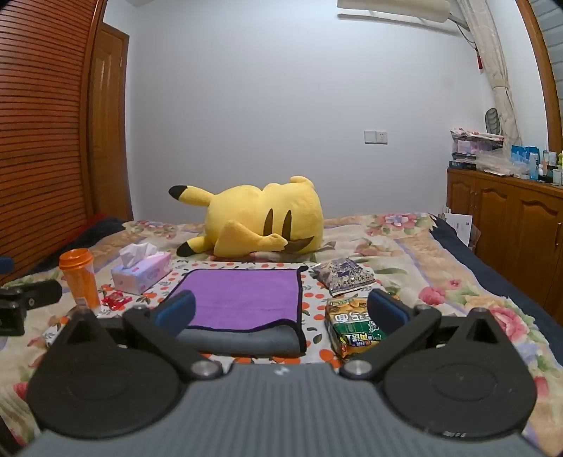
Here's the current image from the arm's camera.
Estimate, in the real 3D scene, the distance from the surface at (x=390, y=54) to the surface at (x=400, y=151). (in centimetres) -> Best guess: 76.1 centimetres.
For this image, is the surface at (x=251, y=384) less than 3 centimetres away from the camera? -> No
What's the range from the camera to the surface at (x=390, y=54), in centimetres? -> I'd say 148.0 centimetres.
